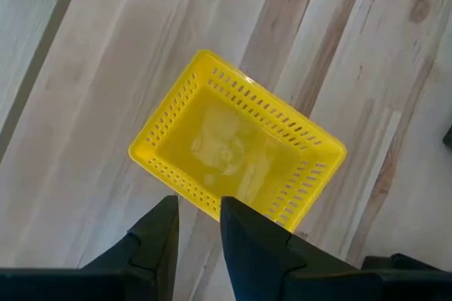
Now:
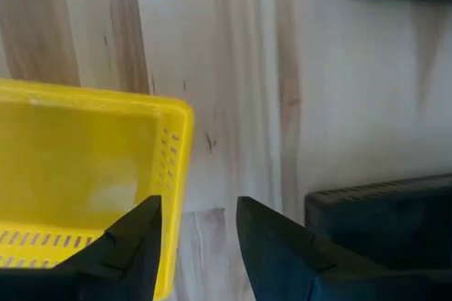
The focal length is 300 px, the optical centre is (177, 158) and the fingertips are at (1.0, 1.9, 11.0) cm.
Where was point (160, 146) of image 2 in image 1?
[295, 170]
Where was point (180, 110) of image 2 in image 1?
[340, 149]
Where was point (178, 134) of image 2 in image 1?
[327, 164]
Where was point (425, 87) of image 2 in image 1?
out of view
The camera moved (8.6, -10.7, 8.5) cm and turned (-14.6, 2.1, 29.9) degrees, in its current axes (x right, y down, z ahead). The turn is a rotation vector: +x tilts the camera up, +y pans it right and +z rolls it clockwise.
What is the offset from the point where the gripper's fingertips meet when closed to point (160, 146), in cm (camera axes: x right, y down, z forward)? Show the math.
In image 1: (295, 170)
Lens distortion: small
Corrected for the turn = (295, 170) rotated by (14.6, -2.1, -29.9) degrees = (258, 36)
Shift in y = 36 − 146 = -110 px
Pixels from centre = 36 − 158 = -122 px
Depth = (focal length × move down − pixels from centre × move ahead) / shift = (300 × (-10.7) − (-122) × 8.5) / (-110) = (-3210 − (-1037)) / (-110) = -2173 / (-110) = 19.8 cm
Right of the camera = (x − centre x) × depth / focal length = (160 − 177) × 19.8 / 300 = -1.1 cm
Down from the camera = (y − centre y) × depth / focal length = (146 − 158) × 19.8 / 300 = -0.8 cm
From the fingertips = (right, down, depth) − fingertips = (-1.1, -0.8, 19.8) − (1.0, 1.9, 11.0) = (-2.1, -2.7, 8.8) cm
Would the fingertips close on that exact spot? no
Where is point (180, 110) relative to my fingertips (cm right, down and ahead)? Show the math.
In image 1: (340, 149)
Lens distortion: small
Corrected for the turn = (340, 149) rotated by (14.6, -2.1, -29.9) degrees = (291, -9)
Shift in y = -9 − 110 = -119 px
Pixels from centre = -9 − 158 = -167 px
Depth = (focal length × move down − pixels from centre × move ahead) / shift = (300 × (-10.7) − (-167) × 8.5) / (-119) = (-3210 − (-1419.5)) / (-119) = -1790.5 / (-119) = 15.0 cm
Right of the camera = (x − centre x) × depth / focal length = (180 − 177) × 15.0 / 300 = 0.1 cm
Down from the camera = (y − centre y) × depth / focal length = (110 − 158) × 15.0 / 300 = -2.4 cm
From the fingertips = (right, down, depth) − fingertips = (0.1, -2.4, 15.0) − (1.0, 1.9, 11.0) = (-0.9, -4.3, 4.0) cm
Would the fingertips close on that exact spot? no
